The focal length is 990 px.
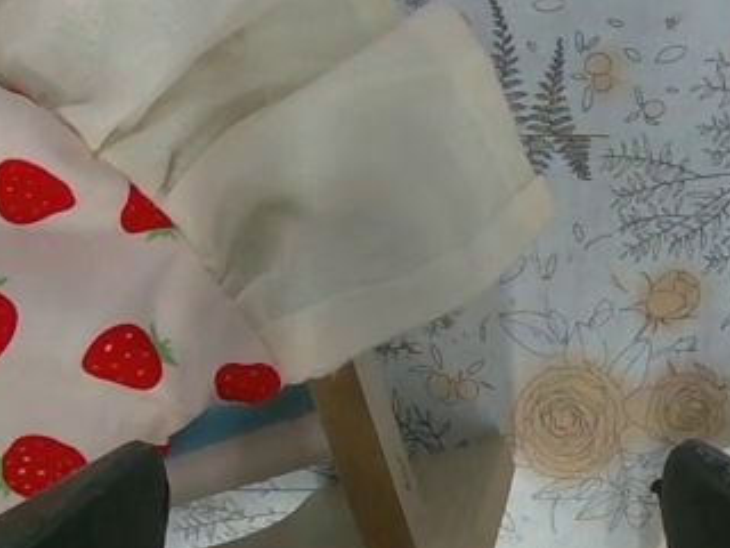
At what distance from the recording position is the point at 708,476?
121 millimetres

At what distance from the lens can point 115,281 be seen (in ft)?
0.724

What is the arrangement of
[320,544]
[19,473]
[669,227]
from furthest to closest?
[669,227]
[320,544]
[19,473]

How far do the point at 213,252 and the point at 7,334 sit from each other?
46 millimetres

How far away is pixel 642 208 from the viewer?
339mm

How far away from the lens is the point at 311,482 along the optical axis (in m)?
0.368

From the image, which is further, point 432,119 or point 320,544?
point 320,544

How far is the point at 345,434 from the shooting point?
240 millimetres

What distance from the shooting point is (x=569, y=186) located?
344 mm

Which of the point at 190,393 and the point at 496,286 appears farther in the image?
the point at 496,286

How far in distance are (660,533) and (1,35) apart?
263 millimetres

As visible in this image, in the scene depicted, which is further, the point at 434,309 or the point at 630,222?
the point at 630,222

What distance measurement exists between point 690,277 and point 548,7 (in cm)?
10.5

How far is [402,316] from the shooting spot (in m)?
0.221

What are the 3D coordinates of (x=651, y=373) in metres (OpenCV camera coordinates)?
(0.101, 0.035, 0.341)

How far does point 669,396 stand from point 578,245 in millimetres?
62

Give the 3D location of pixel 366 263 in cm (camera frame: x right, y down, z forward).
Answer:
(0.1, -0.2, 22.1)

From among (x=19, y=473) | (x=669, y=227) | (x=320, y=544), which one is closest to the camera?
(x=19, y=473)

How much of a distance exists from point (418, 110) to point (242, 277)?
54 millimetres

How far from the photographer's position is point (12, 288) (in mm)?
211

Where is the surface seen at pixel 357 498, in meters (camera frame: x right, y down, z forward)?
(-0.002, 0.055, 0.239)

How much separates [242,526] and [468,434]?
0.094 metres

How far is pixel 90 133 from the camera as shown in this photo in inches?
8.90
